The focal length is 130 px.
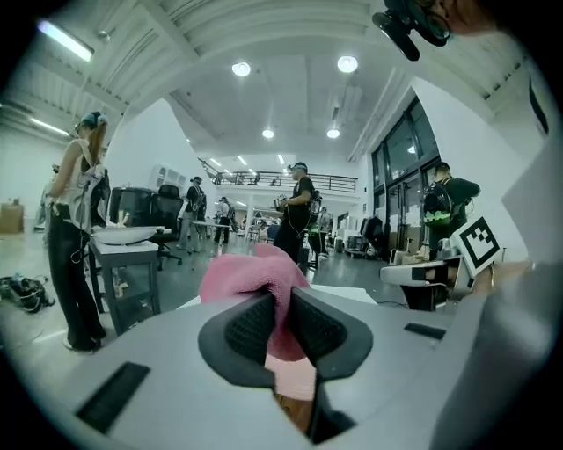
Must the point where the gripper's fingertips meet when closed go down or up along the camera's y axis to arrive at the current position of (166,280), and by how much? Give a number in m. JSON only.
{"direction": "down", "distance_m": 0.615}

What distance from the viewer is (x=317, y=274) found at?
7.558ft

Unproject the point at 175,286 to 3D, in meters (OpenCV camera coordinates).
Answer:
(-1.129, 0.695, 1.155)

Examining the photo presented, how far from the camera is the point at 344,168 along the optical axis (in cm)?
562.0

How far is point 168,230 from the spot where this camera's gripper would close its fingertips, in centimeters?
213.8

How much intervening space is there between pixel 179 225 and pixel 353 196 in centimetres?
603.8

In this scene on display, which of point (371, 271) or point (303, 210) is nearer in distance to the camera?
point (303, 210)

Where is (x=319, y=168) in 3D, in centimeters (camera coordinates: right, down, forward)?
(182.1, -250.2, 570.5)

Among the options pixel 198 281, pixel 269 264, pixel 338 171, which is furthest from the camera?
pixel 338 171

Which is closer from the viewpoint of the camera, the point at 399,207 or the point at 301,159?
the point at 399,207

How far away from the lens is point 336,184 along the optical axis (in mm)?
5567

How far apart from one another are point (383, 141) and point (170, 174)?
691.0 centimetres

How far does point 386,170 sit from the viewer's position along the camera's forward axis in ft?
12.560

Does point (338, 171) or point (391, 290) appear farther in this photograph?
point (338, 171)

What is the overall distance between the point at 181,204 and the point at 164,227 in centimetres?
47.4

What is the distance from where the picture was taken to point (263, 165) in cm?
599.4

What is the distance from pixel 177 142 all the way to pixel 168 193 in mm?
2044

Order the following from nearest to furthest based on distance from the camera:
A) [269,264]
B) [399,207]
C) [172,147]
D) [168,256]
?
[269,264] < [168,256] < [172,147] < [399,207]

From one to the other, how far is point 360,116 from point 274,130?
3300mm

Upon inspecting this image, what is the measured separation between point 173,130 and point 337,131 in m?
5.412

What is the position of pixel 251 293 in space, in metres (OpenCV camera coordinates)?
(-0.020, 0.050, 0.088)

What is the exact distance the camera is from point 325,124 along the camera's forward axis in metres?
4.276

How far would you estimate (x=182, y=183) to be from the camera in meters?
3.111

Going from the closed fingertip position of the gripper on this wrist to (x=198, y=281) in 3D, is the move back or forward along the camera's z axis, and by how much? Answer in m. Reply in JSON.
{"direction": "forward", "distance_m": 1.299}

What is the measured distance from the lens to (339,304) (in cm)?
6.8

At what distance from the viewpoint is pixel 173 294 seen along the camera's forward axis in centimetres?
101.6

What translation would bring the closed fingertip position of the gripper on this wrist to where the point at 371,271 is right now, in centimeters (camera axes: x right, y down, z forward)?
(205.7, 102.9, 246.0)
